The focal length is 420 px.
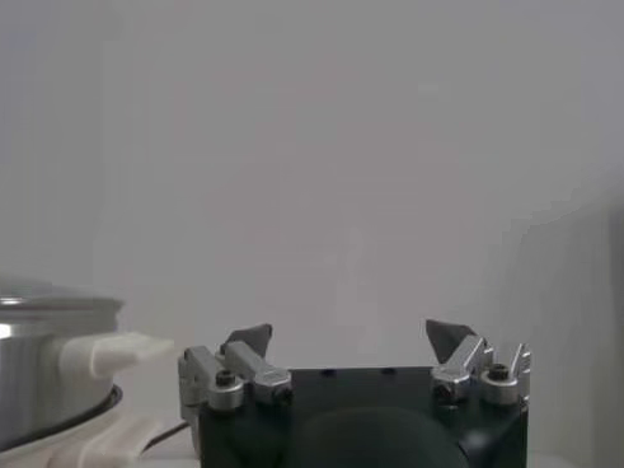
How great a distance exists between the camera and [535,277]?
0.634m

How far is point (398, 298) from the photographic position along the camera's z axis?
634 millimetres

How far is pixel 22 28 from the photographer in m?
0.695

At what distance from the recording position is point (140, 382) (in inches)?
24.34

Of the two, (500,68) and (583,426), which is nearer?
(583,426)

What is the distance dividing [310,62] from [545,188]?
1.412 ft

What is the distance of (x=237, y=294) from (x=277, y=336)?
0.292 feet

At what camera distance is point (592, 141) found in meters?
0.661

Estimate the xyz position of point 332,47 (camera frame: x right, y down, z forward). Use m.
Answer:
(0.034, -0.300, 0.679)

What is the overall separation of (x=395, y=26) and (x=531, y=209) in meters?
0.370

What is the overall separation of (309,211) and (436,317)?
25.4 centimetres

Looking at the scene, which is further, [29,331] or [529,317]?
[529,317]

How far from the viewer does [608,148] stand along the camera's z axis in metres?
0.659

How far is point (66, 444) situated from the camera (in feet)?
0.796

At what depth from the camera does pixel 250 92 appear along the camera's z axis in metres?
0.677

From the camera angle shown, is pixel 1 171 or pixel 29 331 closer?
pixel 29 331

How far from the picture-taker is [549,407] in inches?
23.73

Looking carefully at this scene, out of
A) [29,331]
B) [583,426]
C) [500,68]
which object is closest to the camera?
[29,331]

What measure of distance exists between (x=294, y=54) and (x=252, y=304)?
40.3 centimetres

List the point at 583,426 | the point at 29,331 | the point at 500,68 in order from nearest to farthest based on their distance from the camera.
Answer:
the point at 29,331, the point at 583,426, the point at 500,68

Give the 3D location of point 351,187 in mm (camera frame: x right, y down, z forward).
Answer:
(63, -73, 660)

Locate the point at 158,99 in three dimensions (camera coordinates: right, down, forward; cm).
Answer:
(-24.2, -21.2, 68.2)

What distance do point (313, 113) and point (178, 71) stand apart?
0.225 m
